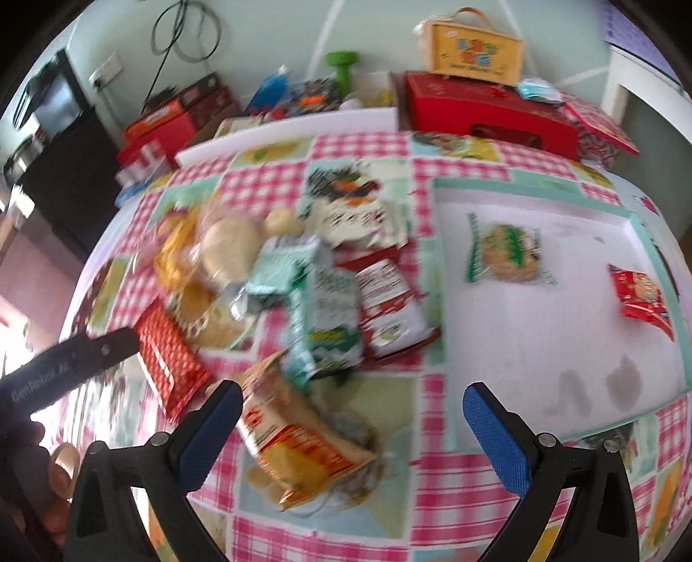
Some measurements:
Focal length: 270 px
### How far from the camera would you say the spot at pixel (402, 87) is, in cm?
47.4 cm

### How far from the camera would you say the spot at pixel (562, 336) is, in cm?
16.2 cm

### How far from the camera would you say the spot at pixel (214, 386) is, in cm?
18.5 cm

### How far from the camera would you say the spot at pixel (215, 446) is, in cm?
7.6 cm

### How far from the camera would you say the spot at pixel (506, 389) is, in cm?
15.5 cm

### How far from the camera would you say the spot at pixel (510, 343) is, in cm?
16.9 cm

